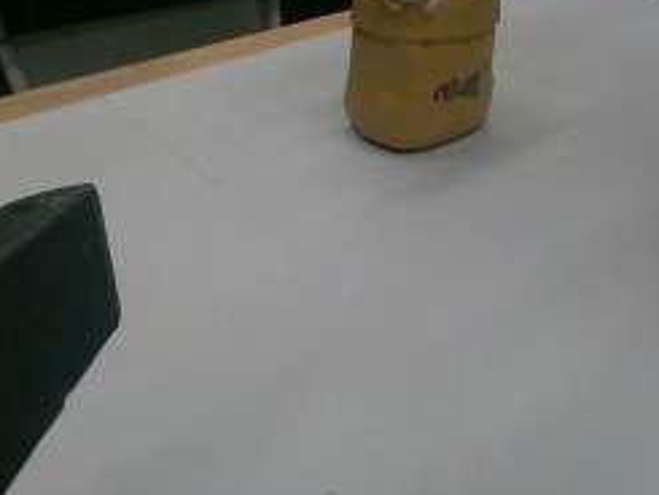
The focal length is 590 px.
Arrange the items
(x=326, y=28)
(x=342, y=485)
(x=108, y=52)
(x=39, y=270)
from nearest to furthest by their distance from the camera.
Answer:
1. (x=39, y=270)
2. (x=342, y=485)
3. (x=326, y=28)
4. (x=108, y=52)

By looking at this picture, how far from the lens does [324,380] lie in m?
0.193

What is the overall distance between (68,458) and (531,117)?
29.4 cm

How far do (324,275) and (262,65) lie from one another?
0.247 m

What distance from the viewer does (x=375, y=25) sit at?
0.287 metres

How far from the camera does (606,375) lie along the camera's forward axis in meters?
0.187

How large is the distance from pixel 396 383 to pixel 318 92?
0.247 m

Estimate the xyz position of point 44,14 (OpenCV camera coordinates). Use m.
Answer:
(-0.731, -0.601, 1.556)

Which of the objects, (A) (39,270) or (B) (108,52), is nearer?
(A) (39,270)

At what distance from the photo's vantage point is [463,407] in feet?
0.594

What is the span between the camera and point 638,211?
0.852 ft

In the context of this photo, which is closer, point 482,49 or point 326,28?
point 482,49

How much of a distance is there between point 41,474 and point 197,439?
44 millimetres

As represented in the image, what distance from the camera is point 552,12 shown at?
0.511m

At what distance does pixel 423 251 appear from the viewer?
24.6 centimetres

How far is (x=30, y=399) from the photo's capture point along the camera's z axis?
7.3 cm

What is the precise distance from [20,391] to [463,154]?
271 millimetres

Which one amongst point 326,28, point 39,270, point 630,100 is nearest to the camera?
point 39,270

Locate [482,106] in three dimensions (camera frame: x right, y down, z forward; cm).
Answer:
(8.6, -7.9, 32.1)

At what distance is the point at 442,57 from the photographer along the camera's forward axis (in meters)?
0.287

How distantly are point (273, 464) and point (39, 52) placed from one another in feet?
5.551

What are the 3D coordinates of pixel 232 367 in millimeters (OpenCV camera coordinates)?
(-32, 40, 201)

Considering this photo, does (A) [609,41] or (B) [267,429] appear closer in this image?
(B) [267,429]
